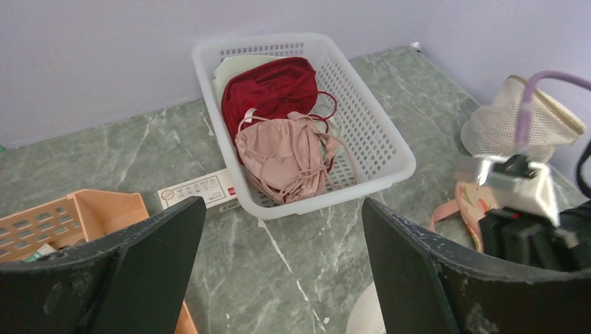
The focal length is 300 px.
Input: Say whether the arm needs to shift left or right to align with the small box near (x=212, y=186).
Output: I'm going with left.
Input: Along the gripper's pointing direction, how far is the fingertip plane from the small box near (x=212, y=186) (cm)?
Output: Still 17.7 cm.
